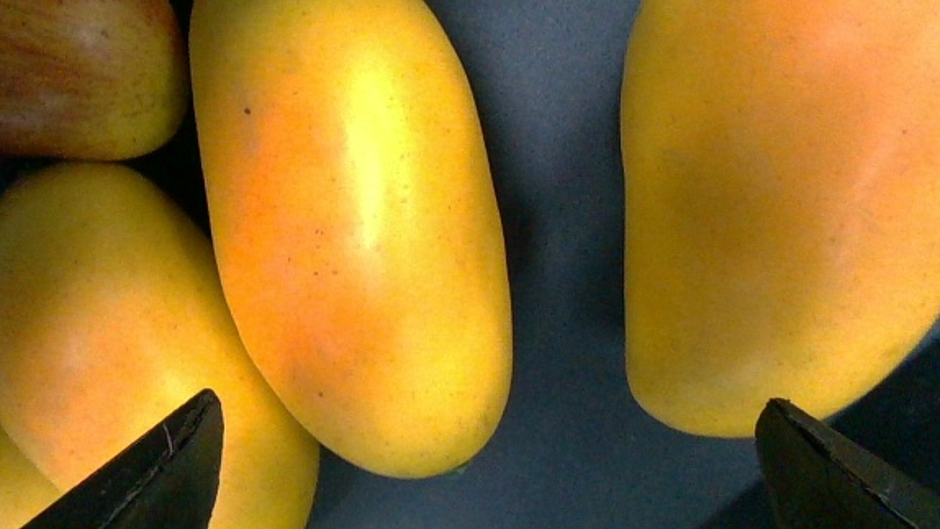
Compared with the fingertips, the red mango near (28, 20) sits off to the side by 3.5 inches left.
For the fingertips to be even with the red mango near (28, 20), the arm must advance 2.4 inches.
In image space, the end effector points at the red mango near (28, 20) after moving up.
